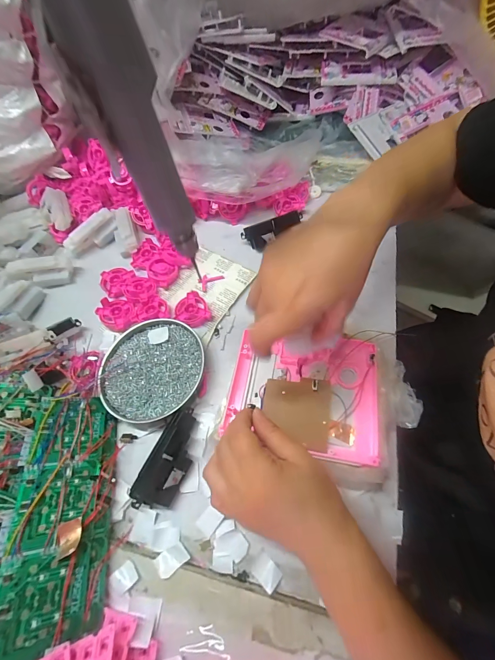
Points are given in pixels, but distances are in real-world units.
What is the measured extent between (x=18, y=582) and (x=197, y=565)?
0.152m

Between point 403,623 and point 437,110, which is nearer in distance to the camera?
point 403,623

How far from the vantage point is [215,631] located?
0.276 meters

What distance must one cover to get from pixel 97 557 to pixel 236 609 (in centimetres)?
14.0

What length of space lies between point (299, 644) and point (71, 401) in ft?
1.084

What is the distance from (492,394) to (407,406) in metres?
0.101

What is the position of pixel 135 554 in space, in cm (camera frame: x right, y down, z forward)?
(-10.9, 22.0, 31.3)

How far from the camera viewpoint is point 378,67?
51.2cm

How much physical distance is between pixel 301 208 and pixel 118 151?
372mm

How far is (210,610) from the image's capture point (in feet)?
0.932

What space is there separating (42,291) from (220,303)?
30.1 cm

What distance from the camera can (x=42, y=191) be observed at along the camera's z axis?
1.767 feet

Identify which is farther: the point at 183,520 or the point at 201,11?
the point at 201,11

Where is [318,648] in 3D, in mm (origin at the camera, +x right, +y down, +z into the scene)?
(62, 268, 266)

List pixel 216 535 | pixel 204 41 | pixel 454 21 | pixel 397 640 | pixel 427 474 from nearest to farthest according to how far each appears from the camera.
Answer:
pixel 397 640
pixel 216 535
pixel 427 474
pixel 454 21
pixel 204 41

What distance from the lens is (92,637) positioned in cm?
26.5

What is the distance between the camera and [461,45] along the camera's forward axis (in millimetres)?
458

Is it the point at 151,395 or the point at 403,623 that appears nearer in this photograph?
the point at 403,623

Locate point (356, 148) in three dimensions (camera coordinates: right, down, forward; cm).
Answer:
(21.2, -35.4, 52.6)

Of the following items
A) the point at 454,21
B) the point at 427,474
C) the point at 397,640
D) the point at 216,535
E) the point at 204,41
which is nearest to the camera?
the point at 397,640

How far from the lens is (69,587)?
0.936 feet

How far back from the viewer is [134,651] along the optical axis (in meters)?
0.273

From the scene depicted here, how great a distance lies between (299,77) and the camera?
1.877 feet
